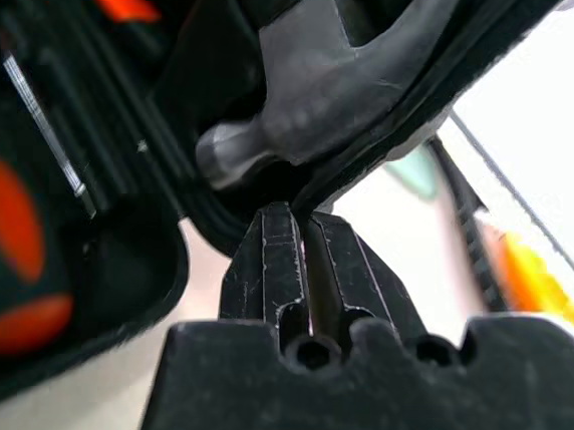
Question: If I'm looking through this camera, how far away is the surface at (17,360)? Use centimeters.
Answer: Roughly 10.3 cm.

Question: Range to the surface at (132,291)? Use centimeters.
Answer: 13.2 cm, roughly.

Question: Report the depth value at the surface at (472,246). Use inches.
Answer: Somewhere near 15.7 in.

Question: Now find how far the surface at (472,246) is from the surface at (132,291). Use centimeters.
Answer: Somewhere around 35.5 cm.

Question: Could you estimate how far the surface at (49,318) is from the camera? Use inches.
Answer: It's roughly 4.2 in from the lens.

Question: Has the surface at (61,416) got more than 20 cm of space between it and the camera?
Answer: no

